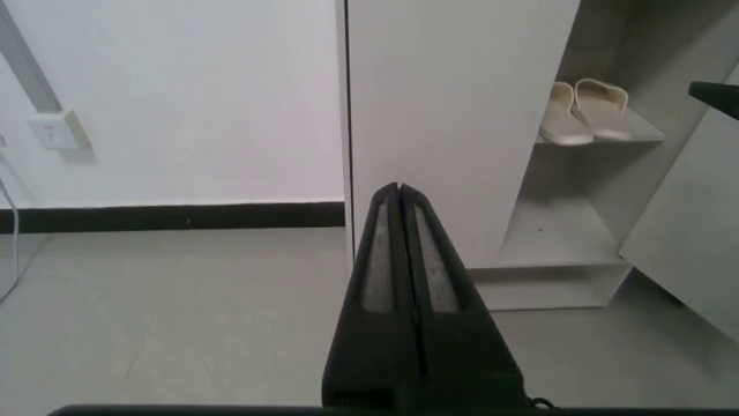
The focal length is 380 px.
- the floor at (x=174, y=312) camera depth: 0.784 meters
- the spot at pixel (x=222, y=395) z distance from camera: 0.658 meters
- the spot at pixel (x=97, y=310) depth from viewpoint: 0.786 meters
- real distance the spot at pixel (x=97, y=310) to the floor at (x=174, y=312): 0.167 meters
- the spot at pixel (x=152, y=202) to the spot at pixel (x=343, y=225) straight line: 0.467 meters
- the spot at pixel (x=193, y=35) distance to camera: 0.695 meters
